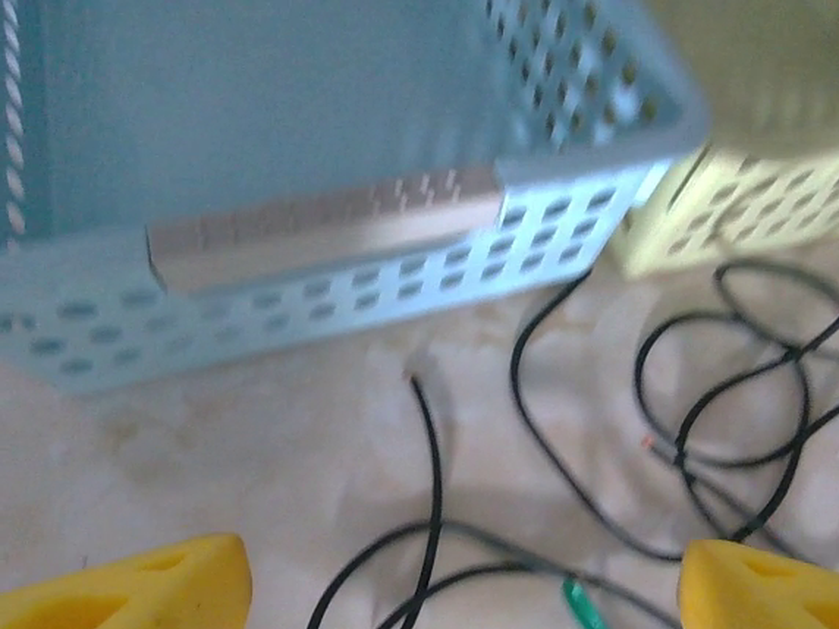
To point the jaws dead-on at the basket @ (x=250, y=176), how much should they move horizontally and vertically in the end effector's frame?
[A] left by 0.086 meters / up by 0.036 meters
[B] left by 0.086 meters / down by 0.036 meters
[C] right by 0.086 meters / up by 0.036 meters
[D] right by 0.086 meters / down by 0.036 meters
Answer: A
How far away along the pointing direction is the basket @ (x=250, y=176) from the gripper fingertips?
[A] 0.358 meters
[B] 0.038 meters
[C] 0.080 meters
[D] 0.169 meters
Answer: D
